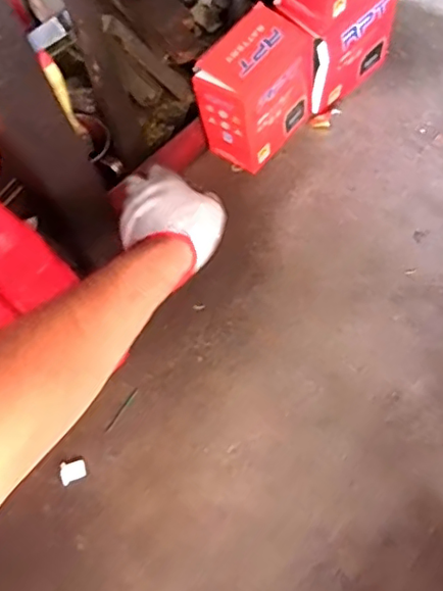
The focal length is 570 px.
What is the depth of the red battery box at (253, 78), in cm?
72.1
